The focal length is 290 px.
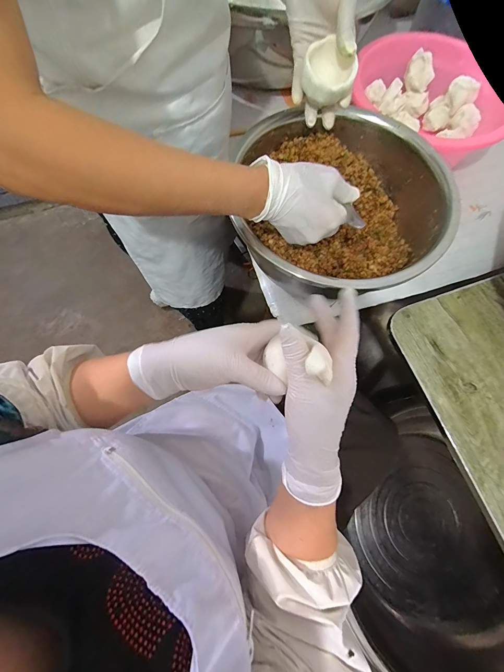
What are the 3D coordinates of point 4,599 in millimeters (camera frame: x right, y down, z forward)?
(-125, 133, 147)

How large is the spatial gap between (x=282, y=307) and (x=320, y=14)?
0.347 m

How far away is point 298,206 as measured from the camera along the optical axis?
30.1 cm

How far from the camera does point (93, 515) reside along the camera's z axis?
0.629ft

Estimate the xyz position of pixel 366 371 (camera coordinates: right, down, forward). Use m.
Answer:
(0.457, 0.143, 1.165)

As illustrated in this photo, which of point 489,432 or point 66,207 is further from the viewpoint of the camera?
point 66,207

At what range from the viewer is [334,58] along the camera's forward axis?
1.179ft

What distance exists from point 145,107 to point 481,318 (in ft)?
1.869

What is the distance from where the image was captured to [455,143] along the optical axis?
482 mm

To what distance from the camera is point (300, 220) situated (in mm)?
311

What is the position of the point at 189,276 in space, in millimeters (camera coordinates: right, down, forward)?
(-135, -130, 634)

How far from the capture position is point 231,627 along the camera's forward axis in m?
0.191

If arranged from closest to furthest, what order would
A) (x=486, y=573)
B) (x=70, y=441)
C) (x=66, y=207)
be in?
(x=70, y=441), (x=486, y=573), (x=66, y=207)

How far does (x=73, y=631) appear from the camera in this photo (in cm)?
15.8

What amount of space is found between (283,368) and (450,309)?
38.7 centimetres

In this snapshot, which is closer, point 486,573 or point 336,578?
point 336,578

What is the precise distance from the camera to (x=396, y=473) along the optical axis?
1025 millimetres

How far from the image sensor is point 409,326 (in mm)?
475

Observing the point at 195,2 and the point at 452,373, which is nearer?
the point at 195,2

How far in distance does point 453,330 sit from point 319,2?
467 millimetres

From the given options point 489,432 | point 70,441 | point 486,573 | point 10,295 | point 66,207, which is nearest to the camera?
point 70,441

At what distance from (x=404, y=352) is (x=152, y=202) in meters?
0.414

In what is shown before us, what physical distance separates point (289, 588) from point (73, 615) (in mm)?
156
